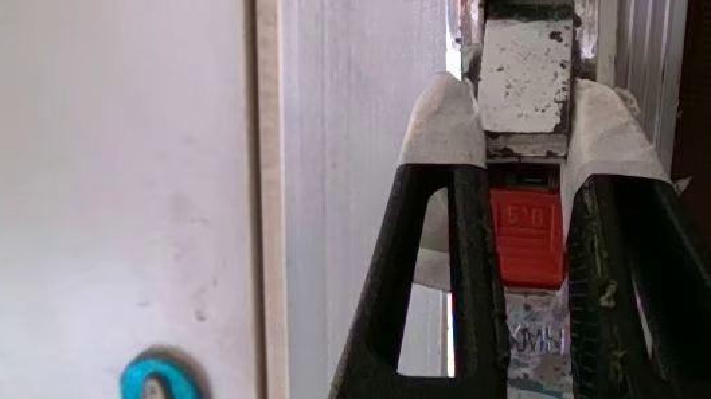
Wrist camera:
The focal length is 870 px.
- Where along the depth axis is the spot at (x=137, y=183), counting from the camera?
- 44.3 cm
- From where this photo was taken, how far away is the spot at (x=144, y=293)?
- 46.0 cm
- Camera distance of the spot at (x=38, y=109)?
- 45.1 cm
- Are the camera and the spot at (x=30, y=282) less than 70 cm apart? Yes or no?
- Yes
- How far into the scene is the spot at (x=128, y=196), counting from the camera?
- 44.7 cm
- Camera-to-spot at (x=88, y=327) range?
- 47.7 cm
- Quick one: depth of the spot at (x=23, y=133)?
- 45.7 cm
